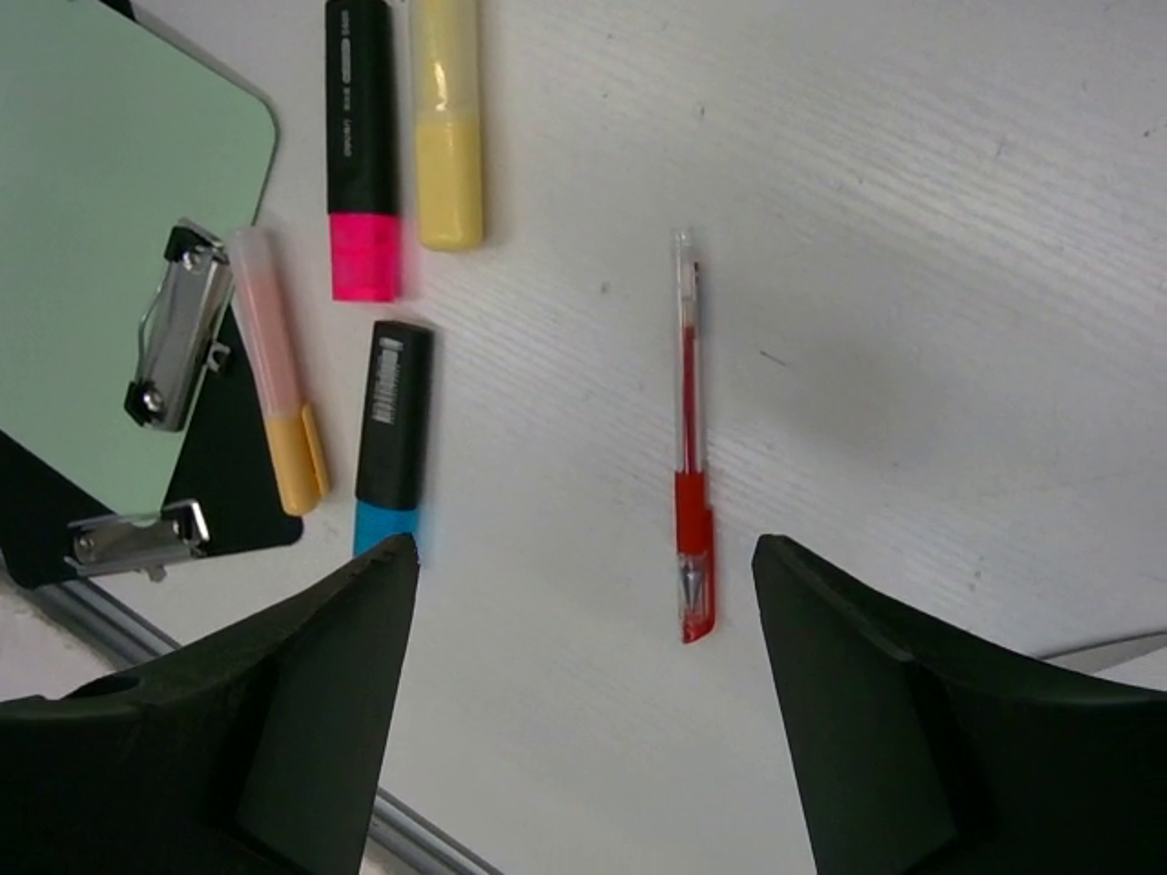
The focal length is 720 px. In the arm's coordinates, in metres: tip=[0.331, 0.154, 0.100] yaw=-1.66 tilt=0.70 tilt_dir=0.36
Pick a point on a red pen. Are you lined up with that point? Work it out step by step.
Red pen: at (688, 456)
Going straight down, the gripper lands at: (695, 443)
Gap right in the image ≈ -0.002 m
Gap up in the image ≈ -0.005 m
Image right, in the arm's axes = (cos(yaw), sin(yaw)) = (cos(-1.66), sin(-1.66)) = (-0.089, -0.996)
Image up, in the arm's axes = (-sin(yaw), cos(yaw)) = (0.996, -0.089)
Move = gap right × image right + gap up × image up = -0.002 × (-0.089, -0.996) + (-0.005) × (0.996, -0.089) = (-0.005, 0.002) m
New position = tip + move = (0.331, 0.154) + (-0.005, 0.002) = (0.326, 0.156) m
Distance to move = √((-0.005)² + 0.002²) = 0.005 m
Lined up (within 0.02 m)? 0.005 < 0.02, so yes
